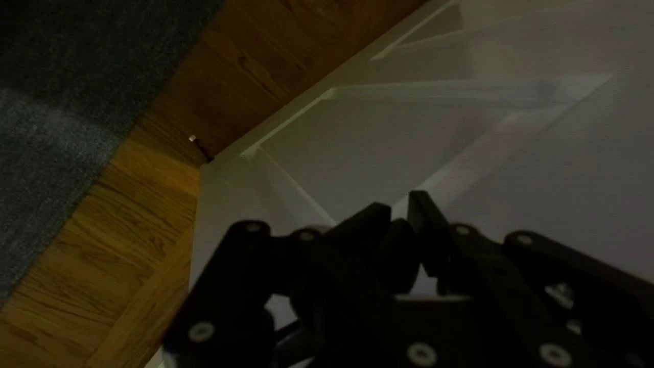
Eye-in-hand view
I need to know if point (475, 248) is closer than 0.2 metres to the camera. yes
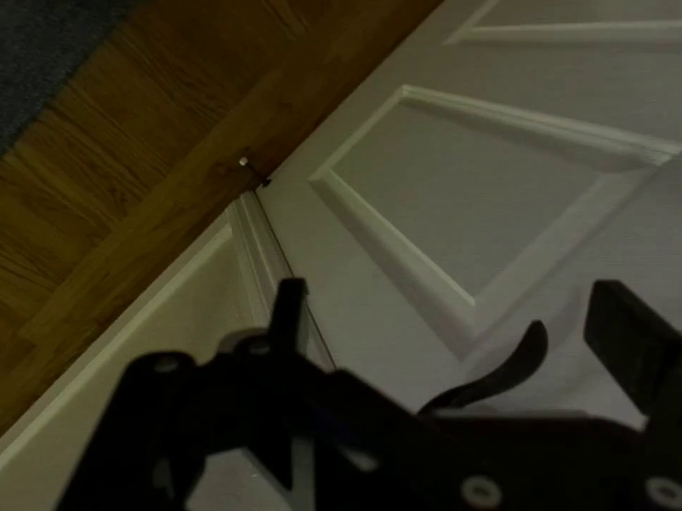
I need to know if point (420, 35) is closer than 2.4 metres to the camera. yes
